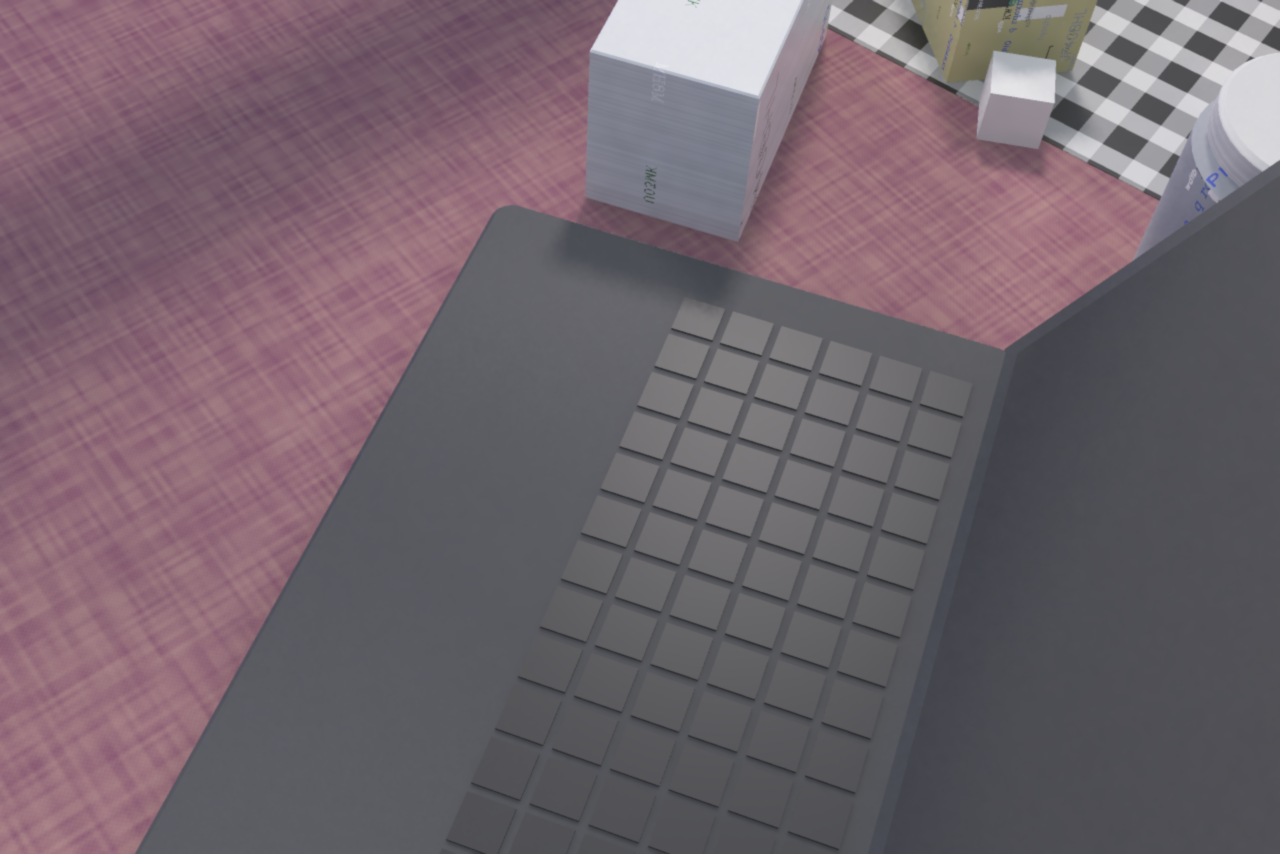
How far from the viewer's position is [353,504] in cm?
53.7

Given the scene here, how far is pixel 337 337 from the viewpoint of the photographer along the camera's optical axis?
593 millimetres

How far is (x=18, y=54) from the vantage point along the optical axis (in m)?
0.672

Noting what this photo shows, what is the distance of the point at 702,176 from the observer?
607 millimetres

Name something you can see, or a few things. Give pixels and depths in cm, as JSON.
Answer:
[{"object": "laptop", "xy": [783, 574], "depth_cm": 52.8}]

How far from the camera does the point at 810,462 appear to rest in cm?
55.6

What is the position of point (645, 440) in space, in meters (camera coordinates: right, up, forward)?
(0.002, -0.005, 0.557)

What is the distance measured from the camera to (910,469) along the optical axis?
1.821 ft

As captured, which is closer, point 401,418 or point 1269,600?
point 1269,600

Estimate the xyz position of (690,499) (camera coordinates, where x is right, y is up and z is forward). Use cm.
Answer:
(1.7, -2.5, 54.3)

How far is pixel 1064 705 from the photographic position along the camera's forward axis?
0.424m

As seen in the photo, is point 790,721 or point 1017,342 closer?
point 790,721

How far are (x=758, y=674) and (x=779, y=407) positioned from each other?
107 millimetres

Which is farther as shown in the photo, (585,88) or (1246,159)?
(585,88)

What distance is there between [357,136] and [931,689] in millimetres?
330

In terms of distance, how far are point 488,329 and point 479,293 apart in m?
0.018

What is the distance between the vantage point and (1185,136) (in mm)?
677

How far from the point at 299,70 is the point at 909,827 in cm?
40.9
